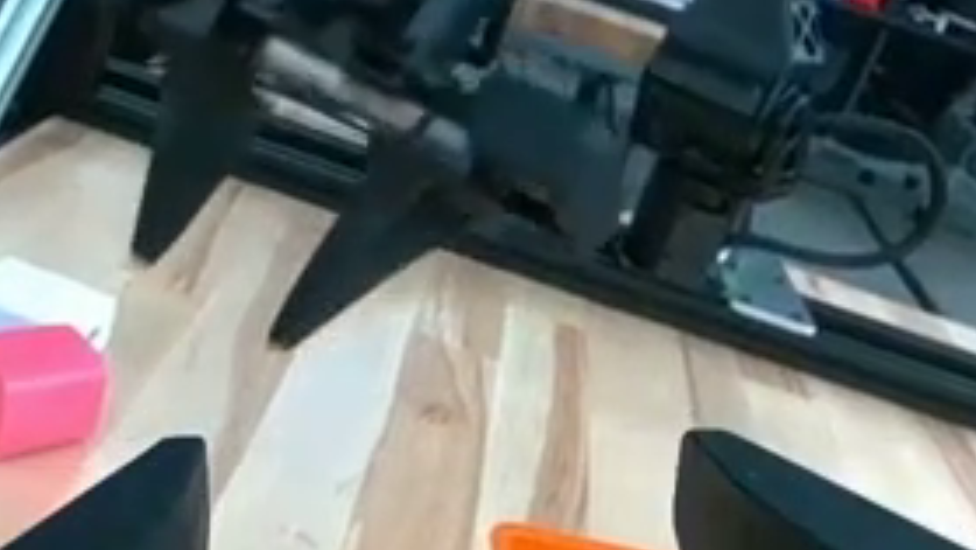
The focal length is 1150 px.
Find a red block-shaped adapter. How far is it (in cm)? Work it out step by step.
Position in the image: (29, 369)
Edges: (21, 330), (41, 451)
Size in the image = √((41 − 21)² + (451 − 330)²) = 123 px
True size ≈ 4.0 cm
Distance = focal length × true size ÷ size in the image = 1150 × 4.0 ÷ 123 = 37.4 cm
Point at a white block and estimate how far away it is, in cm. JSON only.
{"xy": [22, 296], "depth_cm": 42.1}
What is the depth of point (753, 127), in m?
0.57
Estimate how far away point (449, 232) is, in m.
0.35
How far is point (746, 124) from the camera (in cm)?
57.3
